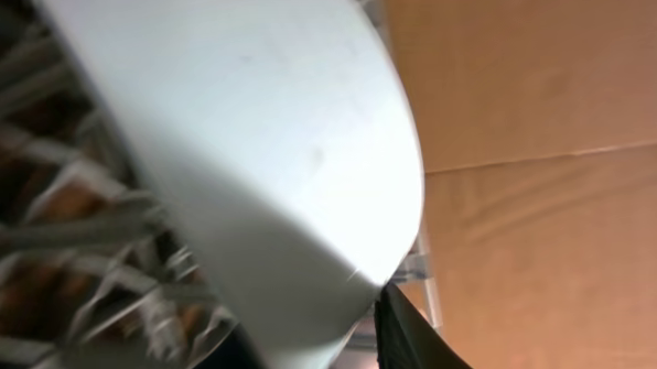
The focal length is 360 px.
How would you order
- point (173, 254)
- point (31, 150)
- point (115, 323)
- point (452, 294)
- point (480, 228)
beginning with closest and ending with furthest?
point (31, 150) → point (115, 323) → point (173, 254) → point (480, 228) → point (452, 294)

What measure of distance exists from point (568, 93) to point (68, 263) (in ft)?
1.52

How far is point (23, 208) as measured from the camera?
0.16 meters

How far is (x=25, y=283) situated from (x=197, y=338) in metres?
0.10

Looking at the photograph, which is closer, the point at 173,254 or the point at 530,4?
the point at 173,254

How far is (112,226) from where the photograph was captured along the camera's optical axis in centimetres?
19.0

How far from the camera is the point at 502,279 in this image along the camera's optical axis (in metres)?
0.48

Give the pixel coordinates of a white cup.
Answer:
[264,151]

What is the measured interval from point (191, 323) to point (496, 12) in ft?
1.36

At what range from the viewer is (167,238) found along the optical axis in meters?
0.22

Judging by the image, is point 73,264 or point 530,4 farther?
point 530,4

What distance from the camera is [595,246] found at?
430 mm

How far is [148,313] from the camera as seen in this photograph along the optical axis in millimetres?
200

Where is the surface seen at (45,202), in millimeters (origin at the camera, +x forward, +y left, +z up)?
(163, 131, -8)

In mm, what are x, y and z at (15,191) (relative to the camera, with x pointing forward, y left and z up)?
(154, 137, -3)

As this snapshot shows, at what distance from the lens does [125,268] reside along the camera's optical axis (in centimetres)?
19.2

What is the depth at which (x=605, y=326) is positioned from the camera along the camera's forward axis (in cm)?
45.7

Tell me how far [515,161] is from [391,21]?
222 mm
